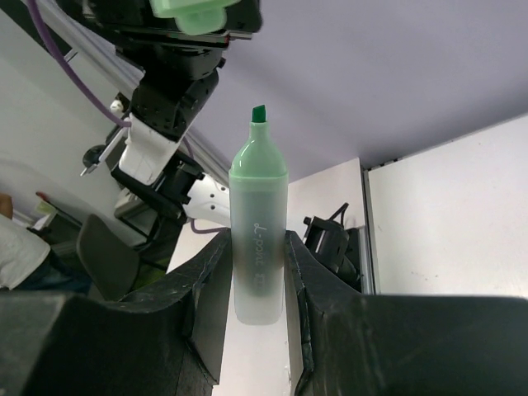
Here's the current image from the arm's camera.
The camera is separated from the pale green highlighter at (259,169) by 12.6 cm.
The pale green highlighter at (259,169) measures 2.4 cm across.
